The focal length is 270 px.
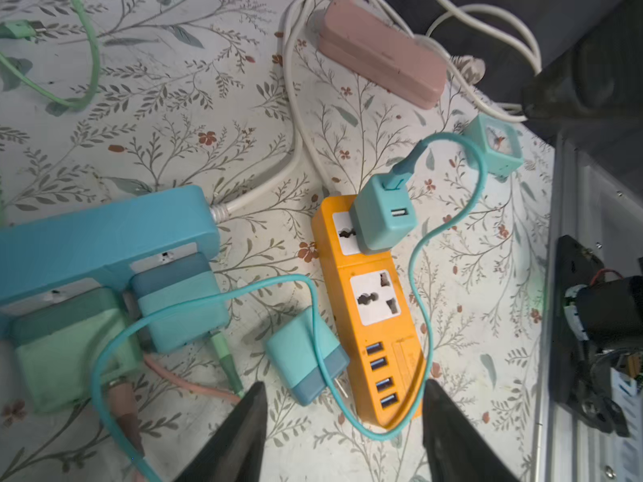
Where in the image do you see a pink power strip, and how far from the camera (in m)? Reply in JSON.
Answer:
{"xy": [378, 54], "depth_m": 0.307}

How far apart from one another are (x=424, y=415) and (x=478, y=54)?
19.89 inches

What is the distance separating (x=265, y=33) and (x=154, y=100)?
0.15 m

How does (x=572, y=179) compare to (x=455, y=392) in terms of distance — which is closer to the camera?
(x=455, y=392)

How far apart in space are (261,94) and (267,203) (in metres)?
0.12

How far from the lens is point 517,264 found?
0.29 meters

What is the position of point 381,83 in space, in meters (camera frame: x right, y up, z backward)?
(0.075, 0.182, -0.329)

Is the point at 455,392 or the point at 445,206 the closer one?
the point at 455,392

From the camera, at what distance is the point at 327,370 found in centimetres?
17.3

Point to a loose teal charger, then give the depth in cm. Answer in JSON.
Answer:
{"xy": [303, 358], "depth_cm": 17.0}

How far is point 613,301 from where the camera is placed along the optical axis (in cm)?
23.7

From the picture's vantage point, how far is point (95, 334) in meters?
0.15

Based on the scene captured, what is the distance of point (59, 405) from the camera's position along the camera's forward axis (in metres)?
0.14

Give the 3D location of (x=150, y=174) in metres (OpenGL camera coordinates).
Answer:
(-0.128, 0.047, -0.216)

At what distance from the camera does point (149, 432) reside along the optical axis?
0.16m

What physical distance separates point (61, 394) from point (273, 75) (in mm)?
284

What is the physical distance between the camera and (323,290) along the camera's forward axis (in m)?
0.22

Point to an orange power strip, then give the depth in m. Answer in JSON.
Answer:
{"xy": [370, 308], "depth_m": 0.192}

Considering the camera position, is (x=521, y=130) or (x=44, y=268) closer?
(x=44, y=268)

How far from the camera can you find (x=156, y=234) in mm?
153
